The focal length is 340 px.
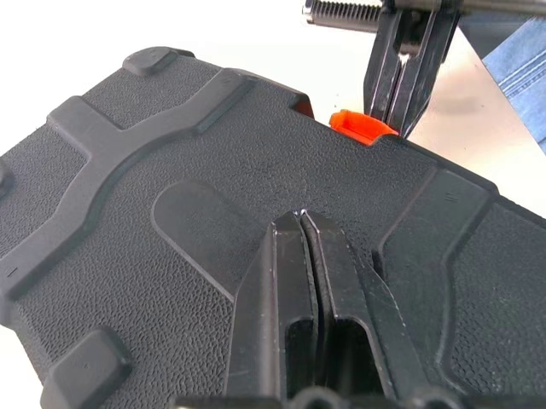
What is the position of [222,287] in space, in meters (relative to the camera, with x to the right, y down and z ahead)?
(-0.014, 0.024, 0.097)

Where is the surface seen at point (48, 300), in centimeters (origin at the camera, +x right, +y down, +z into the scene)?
(-7.3, 3.1, 10.8)

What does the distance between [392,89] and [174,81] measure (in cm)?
9.8

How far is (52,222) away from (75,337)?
4.5 centimetres

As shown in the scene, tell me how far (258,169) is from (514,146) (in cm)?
13.3

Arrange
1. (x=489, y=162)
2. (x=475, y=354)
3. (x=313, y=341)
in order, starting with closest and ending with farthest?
(x=313, y=341) → (x=475, y=354) → (x=489, y=162)

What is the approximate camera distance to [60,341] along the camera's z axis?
0.101 meters

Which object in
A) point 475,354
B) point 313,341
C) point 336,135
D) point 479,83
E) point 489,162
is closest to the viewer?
point 313,341

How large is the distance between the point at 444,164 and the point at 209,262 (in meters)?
0.086

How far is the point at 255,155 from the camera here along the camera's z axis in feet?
0.416

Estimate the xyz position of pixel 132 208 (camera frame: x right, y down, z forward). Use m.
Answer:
(-0.050, 0.001, 0.119)

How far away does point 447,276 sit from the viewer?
97mm

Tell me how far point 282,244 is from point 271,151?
59 mm

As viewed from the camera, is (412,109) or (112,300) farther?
(412,109)

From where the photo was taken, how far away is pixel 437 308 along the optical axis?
0.300 feet

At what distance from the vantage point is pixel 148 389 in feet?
0.289

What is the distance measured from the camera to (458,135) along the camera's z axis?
0.565 ft

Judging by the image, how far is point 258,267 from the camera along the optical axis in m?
0.072

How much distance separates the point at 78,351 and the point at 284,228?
7.0 centimetres

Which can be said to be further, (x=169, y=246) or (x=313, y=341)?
(x=169, y=246)

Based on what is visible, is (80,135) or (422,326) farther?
(80,135)

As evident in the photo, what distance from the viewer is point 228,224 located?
110 millimetres

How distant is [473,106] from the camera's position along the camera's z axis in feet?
0.602
